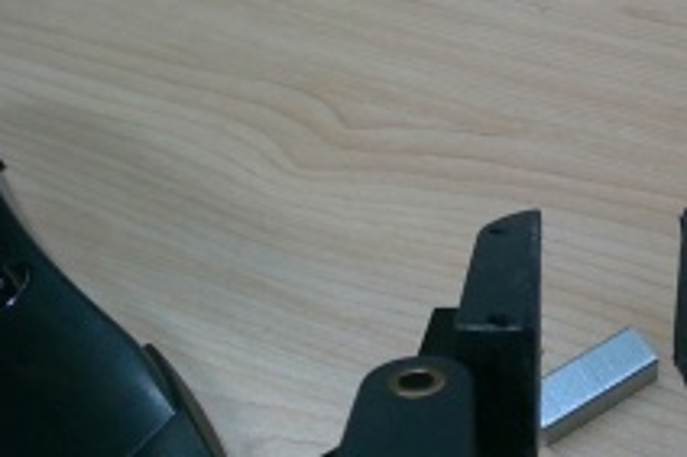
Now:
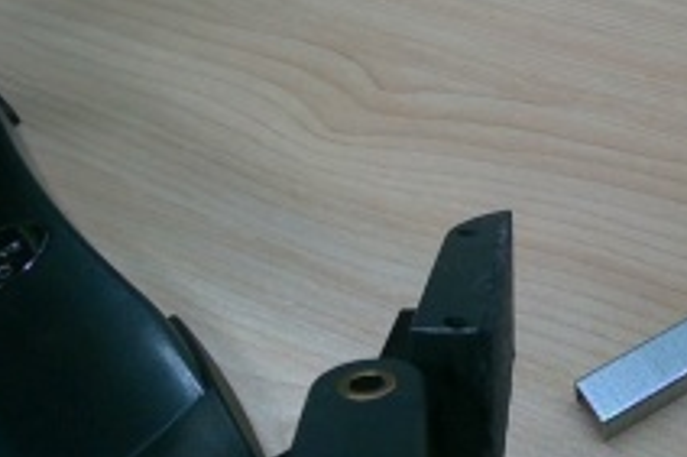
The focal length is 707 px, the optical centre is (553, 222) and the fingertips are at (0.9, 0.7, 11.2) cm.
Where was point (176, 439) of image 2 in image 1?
out of view
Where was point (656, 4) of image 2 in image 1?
[605, 39]
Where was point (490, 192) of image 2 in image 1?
[447, 220]
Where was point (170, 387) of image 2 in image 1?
[143, 409]
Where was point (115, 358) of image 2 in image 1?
[92, 384]
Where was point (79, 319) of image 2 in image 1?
[59, 349]
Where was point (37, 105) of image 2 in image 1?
[21, 151]
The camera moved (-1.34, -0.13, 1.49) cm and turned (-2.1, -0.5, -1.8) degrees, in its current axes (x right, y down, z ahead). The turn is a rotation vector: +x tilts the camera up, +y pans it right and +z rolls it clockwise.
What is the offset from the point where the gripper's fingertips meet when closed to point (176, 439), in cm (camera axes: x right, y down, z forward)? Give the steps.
Match in image 1: out of view, so can't triangulate
Estimated depth ≈ 15.5 cm
Right of the camera = (x - centre x) · depth / focal length = (176 - 553) · 15.5 / 707 = -8.3 cm
Down from the camera = (y - centre y) · depth / focal length = (439 - 222) · 15.5 / 707 = 4.8 cm
From the fingertips = (right, down, depth) - fingertips = (-8.3, 4.8, 15.5) - (0.9, 0.7, 11.2) = (-9.2, 4.1, 4.3) cm
If I closed now, would that point be between the fingertips? no
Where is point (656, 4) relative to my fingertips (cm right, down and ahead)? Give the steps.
Match in image 1: (605, 39)
Lens distortion: small
Corrected for the turn = (605, 39) rotated by (2.1, 0.5, 1.8) degrees = (618, 13)
Shift in x = 618 - 656 = -38 px
Pixels from centre = 618 - 553 = 65 px
Depth = (focal length · move right - pixels from centre · move ahead) / shift = (707 · (-1.34) - 65 · 1.49) / (-38) = (-947.38 - 96.85) / (-38) = -1044.23 / (-38) = 27.5 cm
Right of the camera = (x - centre x) · depth / focal length = (656 - 553) · 27.5 / 707 = 4.0 cm
Down from the camera = (y - centre y) · depth / focal length = (4 - 222) · 27.5 / 707 = -8.5 cm
From the fingertips = (right, down, depth) - fingertips = (4.0, -8.5, 27.5) - (0.9, 0.7, 11.2) = (3.1, -9.2, 16.3) cm
If I closed now, would that point be between the fingertips? no
